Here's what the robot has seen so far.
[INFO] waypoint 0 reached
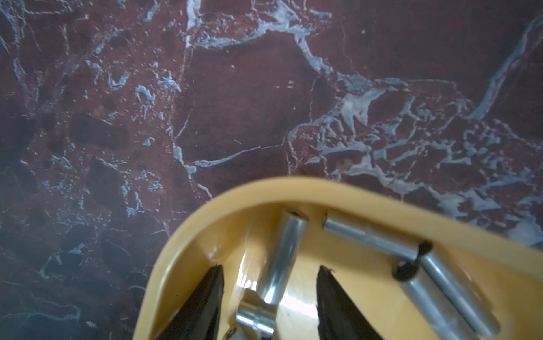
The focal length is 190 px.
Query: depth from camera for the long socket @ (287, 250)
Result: around 4.1 in
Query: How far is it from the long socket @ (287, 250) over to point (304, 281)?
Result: around 1.0 in
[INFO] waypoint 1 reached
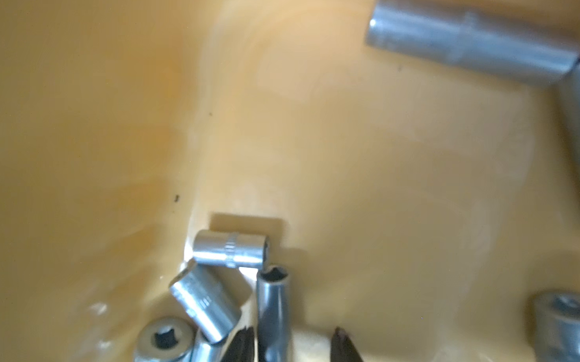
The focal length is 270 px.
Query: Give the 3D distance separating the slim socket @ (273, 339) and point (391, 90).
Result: around 3.2 in
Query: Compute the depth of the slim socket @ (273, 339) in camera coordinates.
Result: around 3.4 in
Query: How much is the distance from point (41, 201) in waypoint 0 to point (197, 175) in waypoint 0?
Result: around 5.5 in
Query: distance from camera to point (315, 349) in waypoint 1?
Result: around 3.8 in
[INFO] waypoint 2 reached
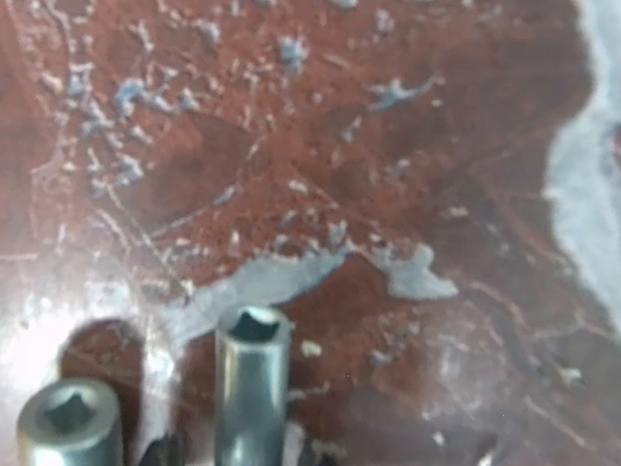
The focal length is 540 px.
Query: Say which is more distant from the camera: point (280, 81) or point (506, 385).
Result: point (506, 385)
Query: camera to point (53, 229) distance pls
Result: around 3.5 in
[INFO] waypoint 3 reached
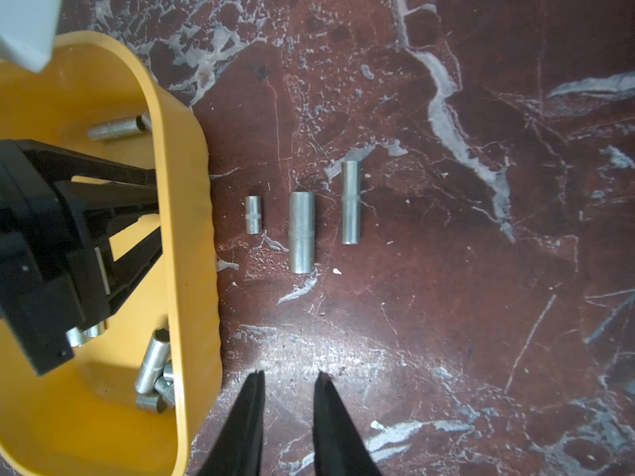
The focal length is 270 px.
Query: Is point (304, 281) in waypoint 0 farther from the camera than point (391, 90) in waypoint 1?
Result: yes
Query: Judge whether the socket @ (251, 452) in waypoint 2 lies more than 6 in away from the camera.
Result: no
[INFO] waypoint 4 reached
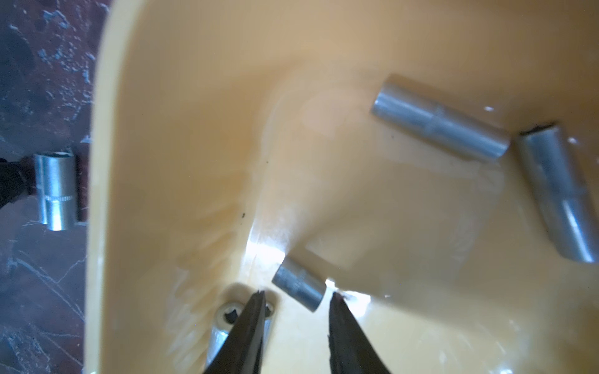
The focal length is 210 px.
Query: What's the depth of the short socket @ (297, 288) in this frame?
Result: around 4.1 in
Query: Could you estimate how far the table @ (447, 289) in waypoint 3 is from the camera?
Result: around 6.9 in
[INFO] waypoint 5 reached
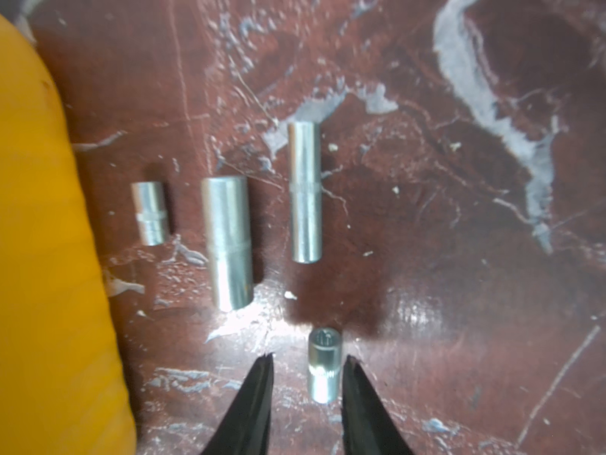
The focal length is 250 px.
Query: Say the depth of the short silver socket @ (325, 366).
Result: around 4.1 in
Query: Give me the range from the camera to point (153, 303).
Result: around 4.9 in
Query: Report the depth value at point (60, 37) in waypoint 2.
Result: around 3.0 in
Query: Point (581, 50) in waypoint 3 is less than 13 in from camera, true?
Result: yes
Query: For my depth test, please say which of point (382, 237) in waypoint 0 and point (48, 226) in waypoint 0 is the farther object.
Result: point (48, 226) in waypoint 0
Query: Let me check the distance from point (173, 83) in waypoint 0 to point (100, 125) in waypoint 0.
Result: around 2.6 in
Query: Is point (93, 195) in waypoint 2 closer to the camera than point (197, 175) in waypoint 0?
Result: yes
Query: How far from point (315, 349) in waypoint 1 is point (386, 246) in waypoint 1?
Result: around 1.8 in
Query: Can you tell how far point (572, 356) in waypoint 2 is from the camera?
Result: around 4.0 in
